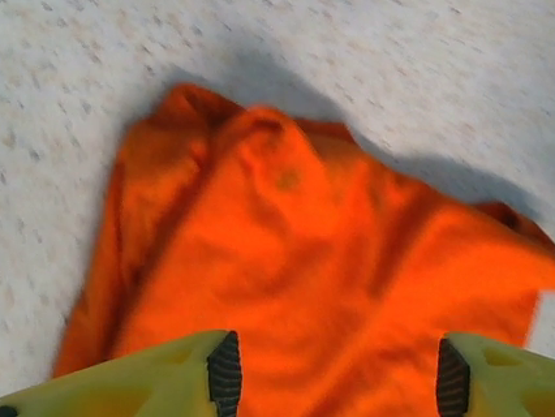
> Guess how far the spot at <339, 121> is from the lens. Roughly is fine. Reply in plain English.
Estimated at 0.26 meters.
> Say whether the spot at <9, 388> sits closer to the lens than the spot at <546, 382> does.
No
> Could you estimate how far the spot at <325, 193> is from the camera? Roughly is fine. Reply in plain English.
Maybe 0.22 meters.
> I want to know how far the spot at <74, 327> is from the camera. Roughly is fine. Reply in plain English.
Around 0.21 meters.
